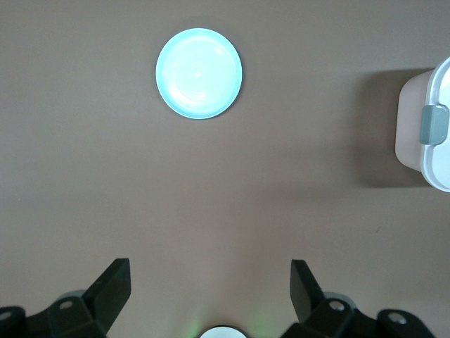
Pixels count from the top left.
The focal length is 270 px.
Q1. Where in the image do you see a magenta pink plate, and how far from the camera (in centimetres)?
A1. No magenta pink plate in view, so I can't say.

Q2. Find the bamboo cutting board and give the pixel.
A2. I don't see the bamboo cutting board anywhere in the frame.

Q3. Would the empty light blue plate make it through a 50 centimetres-wide passage? Write 1 for yes and 0 for no.
A3. 1

